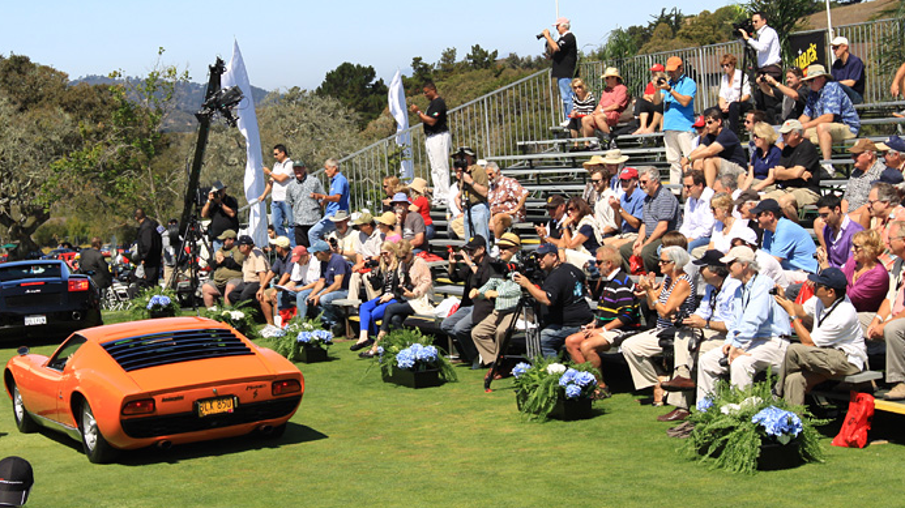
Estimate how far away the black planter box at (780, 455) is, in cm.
896.1
